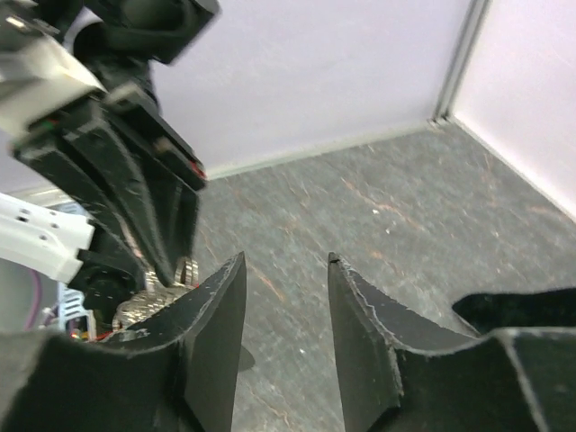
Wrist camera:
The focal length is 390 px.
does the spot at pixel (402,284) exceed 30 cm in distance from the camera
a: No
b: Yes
b
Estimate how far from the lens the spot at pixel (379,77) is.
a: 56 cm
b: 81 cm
b
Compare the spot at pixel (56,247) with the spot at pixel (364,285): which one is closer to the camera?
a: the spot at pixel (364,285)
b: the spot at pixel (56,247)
a
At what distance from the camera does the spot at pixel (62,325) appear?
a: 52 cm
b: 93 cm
a
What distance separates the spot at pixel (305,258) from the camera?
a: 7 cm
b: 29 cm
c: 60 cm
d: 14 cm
c
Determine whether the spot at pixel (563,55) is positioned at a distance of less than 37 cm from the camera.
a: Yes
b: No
b
